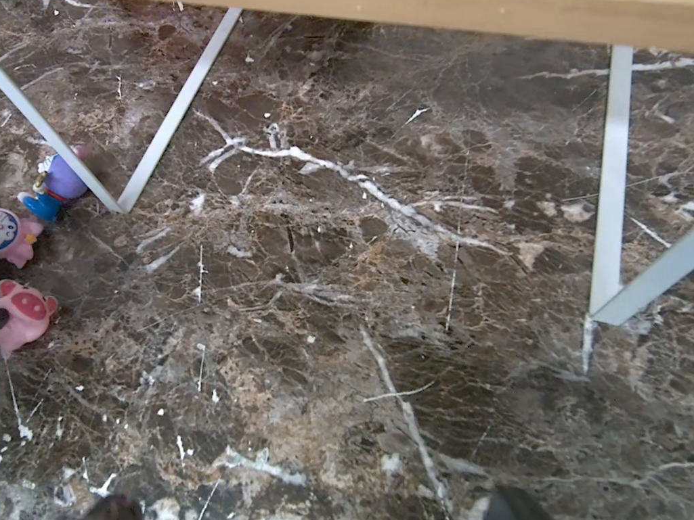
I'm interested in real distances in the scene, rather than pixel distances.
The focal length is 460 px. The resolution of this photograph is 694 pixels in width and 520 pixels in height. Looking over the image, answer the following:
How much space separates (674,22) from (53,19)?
467mm

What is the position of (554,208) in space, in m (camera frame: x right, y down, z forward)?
(0.114, -0.027, 0.262)

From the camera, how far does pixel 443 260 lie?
254mm

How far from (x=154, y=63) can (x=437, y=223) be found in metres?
0.254

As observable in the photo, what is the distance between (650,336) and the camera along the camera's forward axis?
0.752 ft

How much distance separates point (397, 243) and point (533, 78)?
14.3cm

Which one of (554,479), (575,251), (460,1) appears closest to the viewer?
(460,1)

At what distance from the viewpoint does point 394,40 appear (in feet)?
1.088

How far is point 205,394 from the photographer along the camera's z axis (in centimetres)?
23.4

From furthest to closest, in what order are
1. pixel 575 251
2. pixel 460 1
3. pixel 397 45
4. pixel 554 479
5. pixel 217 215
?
pixel 397 45 > pixel 217 215 > pixel 575 251 > pixel 554 479 > pixel 460 1

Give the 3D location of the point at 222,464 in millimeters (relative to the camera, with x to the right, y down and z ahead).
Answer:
(-62, 93, 219)

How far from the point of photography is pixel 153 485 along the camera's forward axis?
0.217 m

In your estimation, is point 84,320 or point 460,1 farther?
point 84,320

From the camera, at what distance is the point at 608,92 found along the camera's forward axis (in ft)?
0.960

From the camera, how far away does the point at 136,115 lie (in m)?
0.326

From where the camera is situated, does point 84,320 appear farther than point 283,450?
Yes

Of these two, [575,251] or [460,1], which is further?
[575,251]

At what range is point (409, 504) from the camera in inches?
8.12

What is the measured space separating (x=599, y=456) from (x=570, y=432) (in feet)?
0.045

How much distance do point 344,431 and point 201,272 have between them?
0.391ft

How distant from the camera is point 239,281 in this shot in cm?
26.0

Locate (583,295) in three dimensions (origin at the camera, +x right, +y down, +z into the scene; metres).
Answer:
(0.118, 0.017, 0.240)

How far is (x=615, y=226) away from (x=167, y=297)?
0.251 m
